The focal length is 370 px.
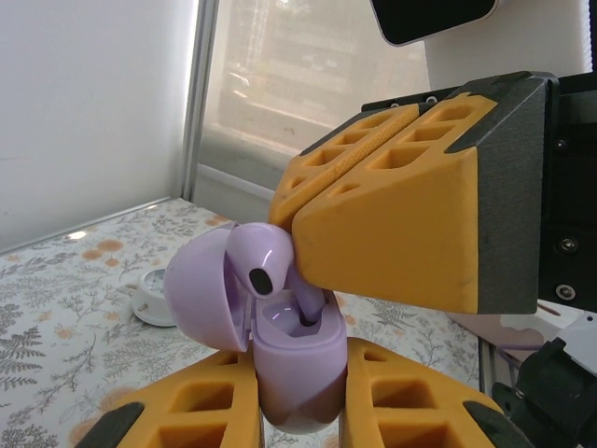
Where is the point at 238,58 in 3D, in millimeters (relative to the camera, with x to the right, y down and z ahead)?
(-130, -383, 845)

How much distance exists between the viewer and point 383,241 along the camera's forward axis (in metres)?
0.074

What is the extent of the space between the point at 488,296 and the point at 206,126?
935 mm

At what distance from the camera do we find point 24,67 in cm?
54.4

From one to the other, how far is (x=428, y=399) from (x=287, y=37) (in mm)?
845

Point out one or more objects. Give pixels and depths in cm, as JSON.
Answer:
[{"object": "purple charging case", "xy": [300, 359], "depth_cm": 7.0}, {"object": "purple earbud", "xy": [258, 257], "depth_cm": 7.1}]

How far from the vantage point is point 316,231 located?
75 millimetres

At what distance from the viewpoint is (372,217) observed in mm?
73

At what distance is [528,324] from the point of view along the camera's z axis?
57.9 cm

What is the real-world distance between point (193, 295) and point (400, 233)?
0.043 m

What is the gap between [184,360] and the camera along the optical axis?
454 millimetres

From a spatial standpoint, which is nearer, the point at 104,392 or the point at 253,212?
the point at 104,392

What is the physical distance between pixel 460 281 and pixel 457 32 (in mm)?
97

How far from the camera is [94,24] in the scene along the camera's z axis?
24.06 inches

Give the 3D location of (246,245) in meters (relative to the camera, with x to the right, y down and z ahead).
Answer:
(-0.009, 0.004, 0.072)

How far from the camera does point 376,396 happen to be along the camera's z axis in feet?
0.233

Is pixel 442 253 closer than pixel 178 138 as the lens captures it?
Yes

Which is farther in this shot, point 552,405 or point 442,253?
point 552,405
